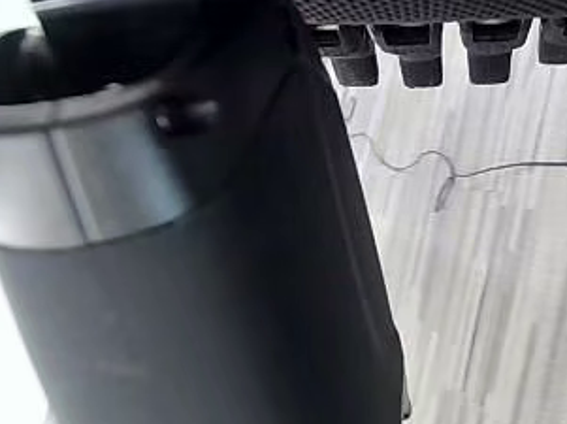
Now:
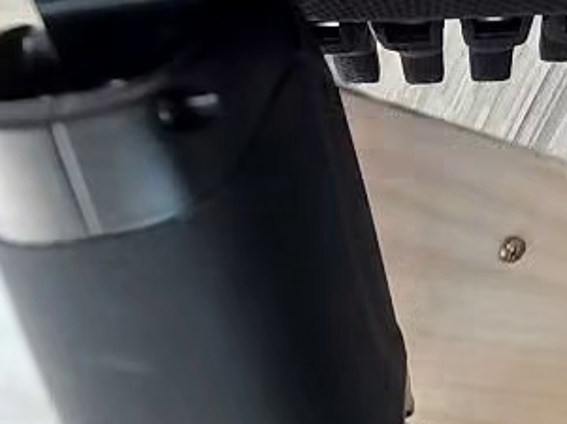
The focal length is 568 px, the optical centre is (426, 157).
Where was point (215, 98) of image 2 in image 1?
on the gripper
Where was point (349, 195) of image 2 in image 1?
on the gripper
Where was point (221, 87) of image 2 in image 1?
on the gripper
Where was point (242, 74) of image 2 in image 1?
on the gripper
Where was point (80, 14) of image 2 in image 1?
on the gripper
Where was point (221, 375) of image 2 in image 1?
on the gripper
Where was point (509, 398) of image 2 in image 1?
out of view
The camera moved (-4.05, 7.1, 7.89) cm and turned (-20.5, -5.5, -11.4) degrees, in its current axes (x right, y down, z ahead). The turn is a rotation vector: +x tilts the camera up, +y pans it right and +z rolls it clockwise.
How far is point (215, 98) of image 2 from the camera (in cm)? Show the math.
Match in image 1: it moves with the camera, so can't triangulate
Depth by eye ≈ 4.5 cm
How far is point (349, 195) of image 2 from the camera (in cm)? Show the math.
Match in image 1: it moves with the camera, so can't triangulate
Depth by eye ≈ 6.5 cm
